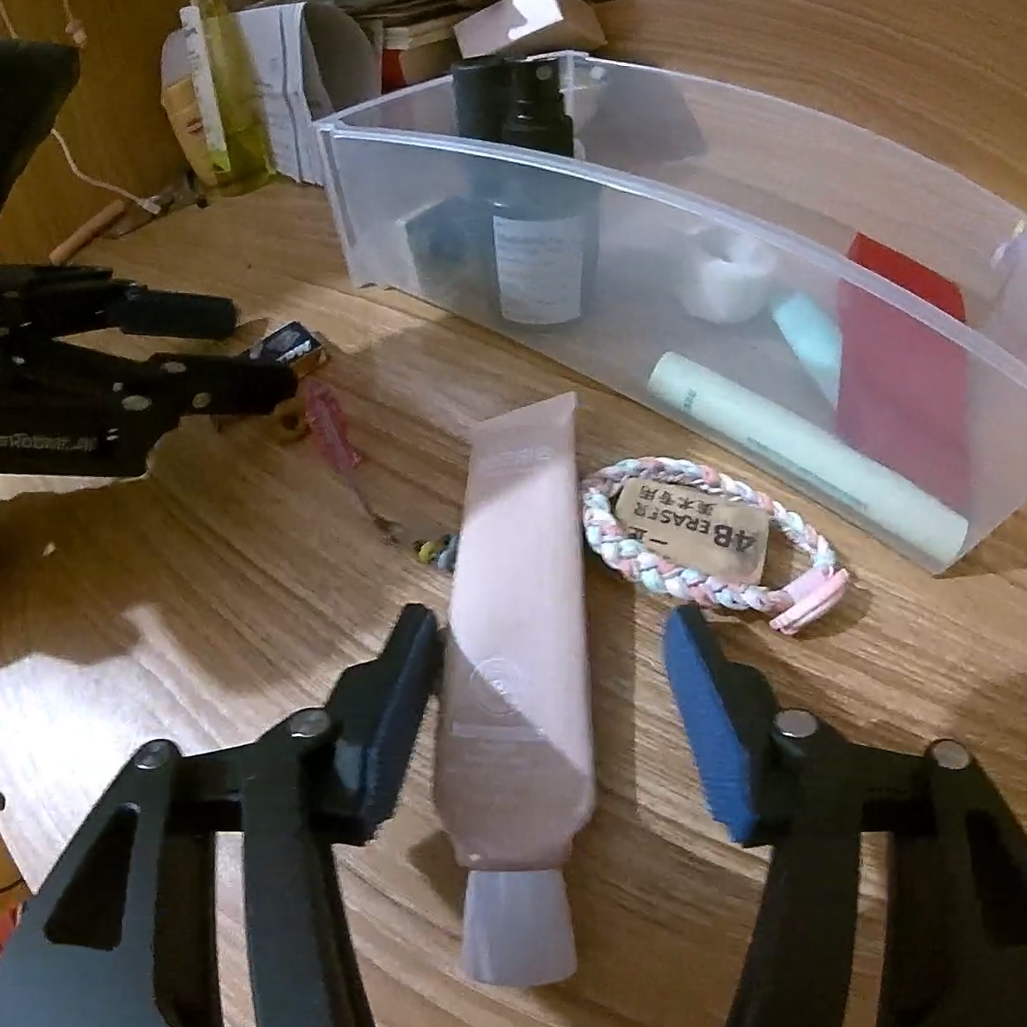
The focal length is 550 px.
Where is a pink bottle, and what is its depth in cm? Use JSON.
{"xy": [515, 769], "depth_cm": 9.1}
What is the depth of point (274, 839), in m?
0.049
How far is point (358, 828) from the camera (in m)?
0.057
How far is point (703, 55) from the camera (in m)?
0.257
